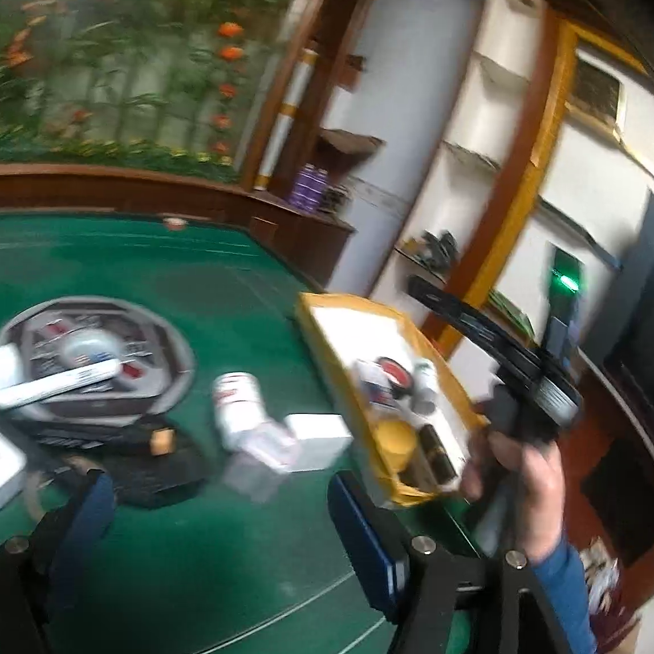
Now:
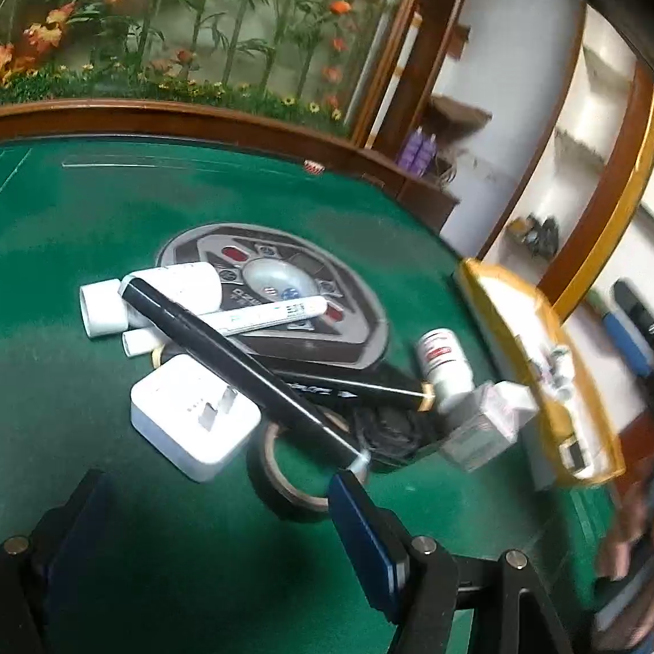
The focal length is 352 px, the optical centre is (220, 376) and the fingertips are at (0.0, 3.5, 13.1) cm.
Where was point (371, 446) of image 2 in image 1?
[115, 487]
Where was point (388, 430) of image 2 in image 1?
[139, 472]
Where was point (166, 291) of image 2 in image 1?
out of view
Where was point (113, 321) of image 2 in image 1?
out of view
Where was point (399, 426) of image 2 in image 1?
[154, 468]
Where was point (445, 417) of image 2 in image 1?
[230, 453]
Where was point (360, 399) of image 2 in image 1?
[106, 449]
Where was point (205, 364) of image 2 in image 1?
out of view
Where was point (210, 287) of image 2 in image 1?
[8, 367]
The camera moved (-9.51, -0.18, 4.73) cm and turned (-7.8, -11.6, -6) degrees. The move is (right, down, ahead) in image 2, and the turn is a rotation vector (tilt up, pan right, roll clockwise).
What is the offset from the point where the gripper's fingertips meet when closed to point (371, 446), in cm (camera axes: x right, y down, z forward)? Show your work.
Same point in image 1: (115, 487)
Lens distortion: too large to triangulate
Depth ≈ 15.1 cm
Right of the camera ≈ 7.0 cm
Down from the camera ≈ 3.2 cm
From the fingertips = (right, down, depth) − fingertips = (7.0, 3.2, 15.1) − (0.0, 3.5, 13.1) = (7.0, -0.3, 2.0) cm
Is that point where the fingertips would close? no
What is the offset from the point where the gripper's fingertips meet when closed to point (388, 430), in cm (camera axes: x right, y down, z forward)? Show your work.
Same point in image 1: (139, 472)
Lens distortion: too large to triangulate
Depth ≈ 15.7 cm
Right of the camera ≈ 8.2 cm
Down from the camera ≈ 2.6 cm
From the fingertips = (right, down, depth) − fingertips = (8.2, 2.6, 15.7) − (0.0, 3.5, 13.1) = (8.2, -0.9, 2.6) cm
Is that point where the fingertips would close? no
